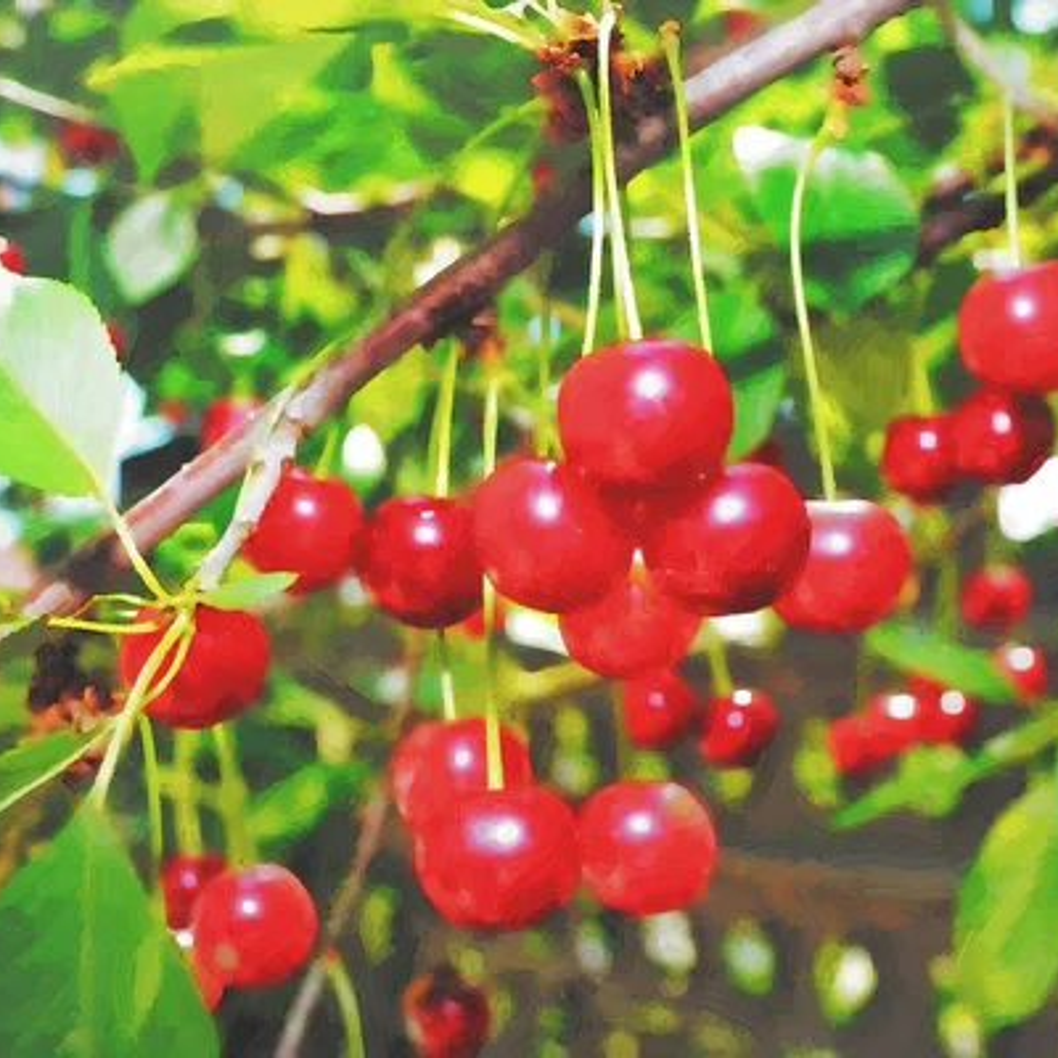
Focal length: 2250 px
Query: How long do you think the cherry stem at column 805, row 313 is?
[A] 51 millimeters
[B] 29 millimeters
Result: [A]
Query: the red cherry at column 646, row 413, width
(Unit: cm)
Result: 2.0 centimeters
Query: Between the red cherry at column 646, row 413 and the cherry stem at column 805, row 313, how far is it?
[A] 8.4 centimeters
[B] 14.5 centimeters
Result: [A]
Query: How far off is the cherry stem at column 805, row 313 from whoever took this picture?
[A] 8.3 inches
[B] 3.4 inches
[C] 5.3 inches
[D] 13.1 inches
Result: [D]
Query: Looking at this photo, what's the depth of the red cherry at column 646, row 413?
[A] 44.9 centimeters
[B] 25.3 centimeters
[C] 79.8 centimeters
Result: [B]
